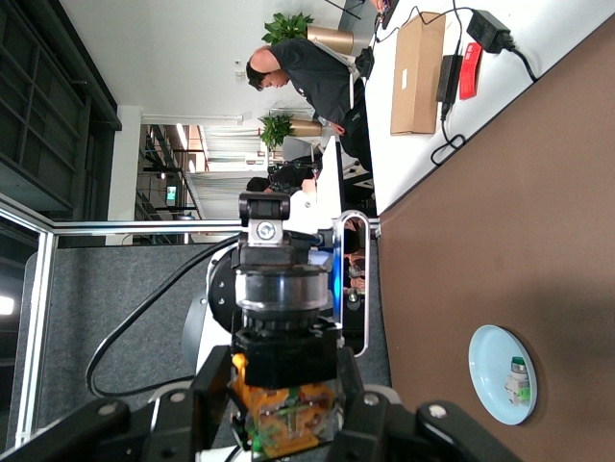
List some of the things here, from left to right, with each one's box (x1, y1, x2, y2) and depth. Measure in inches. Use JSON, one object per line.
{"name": "cardboard box", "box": [390, 15, 446, 135], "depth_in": 36.7}
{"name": "black power adapter", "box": [436, 55, 462, 106], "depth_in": 34.8}
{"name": "black power adapter", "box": [467, 10, 512, 54], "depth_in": 28.1}
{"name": "light blue plate", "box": [469, 325, 538, 425], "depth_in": 29.3}
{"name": "small bottle with green cap", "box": [504, 356, 530, 406], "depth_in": 26.0}

